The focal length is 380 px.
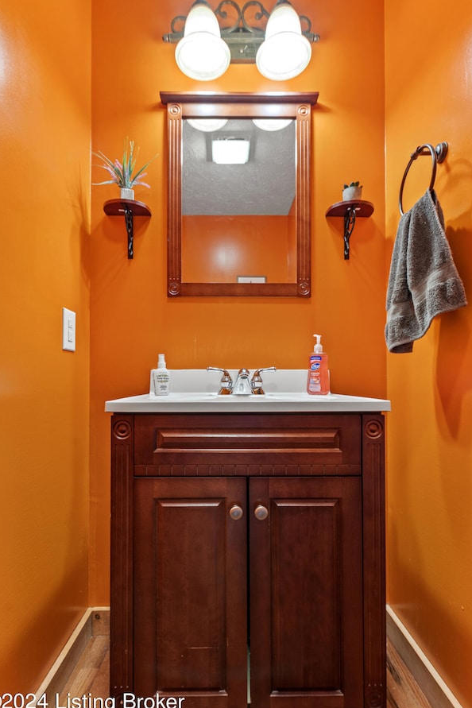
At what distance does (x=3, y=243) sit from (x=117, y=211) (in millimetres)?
596

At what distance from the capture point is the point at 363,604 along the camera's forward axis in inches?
37.5

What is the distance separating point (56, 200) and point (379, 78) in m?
1.30

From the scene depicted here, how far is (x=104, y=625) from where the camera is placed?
1.43 m

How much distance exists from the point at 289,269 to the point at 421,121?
627 millimetres

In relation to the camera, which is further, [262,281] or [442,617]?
[262,281]

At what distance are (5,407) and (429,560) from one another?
1.28 m

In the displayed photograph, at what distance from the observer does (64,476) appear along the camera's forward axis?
1.26m

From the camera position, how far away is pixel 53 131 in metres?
1.20

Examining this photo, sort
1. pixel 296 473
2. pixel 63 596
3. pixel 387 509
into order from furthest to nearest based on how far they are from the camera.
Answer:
pixel 387 509 > pixel 63 596 > pixel 296 473

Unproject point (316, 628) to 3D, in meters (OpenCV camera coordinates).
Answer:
(0.20, 0.68, 0.95)

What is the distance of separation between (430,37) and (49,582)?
2.02 m

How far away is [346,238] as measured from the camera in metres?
1.47

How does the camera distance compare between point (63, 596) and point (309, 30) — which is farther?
point (309, 30)

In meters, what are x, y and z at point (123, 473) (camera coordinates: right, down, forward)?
(-0.28, 0.30, 0.97)

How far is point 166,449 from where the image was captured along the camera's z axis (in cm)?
98

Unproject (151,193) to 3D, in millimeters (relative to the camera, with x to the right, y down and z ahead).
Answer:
(-327, -619, 1489)

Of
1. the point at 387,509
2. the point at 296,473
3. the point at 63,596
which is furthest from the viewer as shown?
the point at 387,509

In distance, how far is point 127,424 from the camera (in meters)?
0.98

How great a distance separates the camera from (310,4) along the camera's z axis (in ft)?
4.86

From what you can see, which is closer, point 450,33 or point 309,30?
point 450,33

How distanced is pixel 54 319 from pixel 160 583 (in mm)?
809

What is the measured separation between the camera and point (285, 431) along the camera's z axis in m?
0.99
